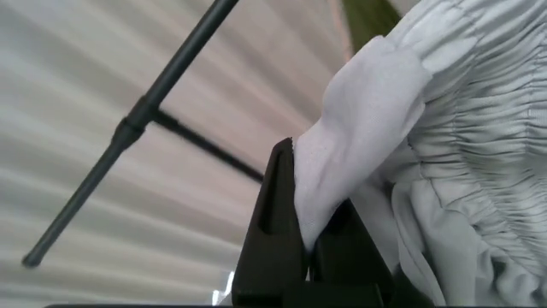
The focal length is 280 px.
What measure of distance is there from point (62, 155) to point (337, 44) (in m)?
1.180

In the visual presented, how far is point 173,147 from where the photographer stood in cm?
115.9

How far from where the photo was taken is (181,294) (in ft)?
5.100

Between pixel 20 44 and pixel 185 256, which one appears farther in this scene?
pixel 185 256

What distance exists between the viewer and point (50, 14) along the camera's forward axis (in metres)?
0.807

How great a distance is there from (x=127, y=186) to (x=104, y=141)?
9.35 inches

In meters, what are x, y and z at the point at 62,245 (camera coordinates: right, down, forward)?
(-0.857, 0.371, 1.132)

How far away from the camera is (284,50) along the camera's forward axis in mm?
1157

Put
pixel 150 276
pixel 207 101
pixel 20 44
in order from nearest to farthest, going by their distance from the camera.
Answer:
pixel 20 44, pixel 207 101, pixel 150 276

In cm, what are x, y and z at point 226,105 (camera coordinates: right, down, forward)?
(-18.8, -21.1, 118.4)

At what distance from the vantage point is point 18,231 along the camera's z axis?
1056 mm

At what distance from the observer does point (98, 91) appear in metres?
0.945

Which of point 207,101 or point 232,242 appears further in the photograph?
point 232,242

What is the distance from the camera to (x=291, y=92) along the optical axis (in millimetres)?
1268

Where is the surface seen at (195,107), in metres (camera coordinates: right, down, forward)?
(-0.309, -0.195, 1.135)

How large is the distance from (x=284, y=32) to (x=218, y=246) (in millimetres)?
1114

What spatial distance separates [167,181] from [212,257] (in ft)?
1.760

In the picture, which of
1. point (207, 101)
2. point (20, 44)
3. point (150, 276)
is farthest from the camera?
point (150, 276)

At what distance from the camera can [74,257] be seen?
1.180 m

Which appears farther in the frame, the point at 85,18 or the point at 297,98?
the point at 297,98

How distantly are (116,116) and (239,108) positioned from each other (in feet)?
1.569

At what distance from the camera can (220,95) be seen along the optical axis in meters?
1.151

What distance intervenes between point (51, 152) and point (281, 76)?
3.032ft
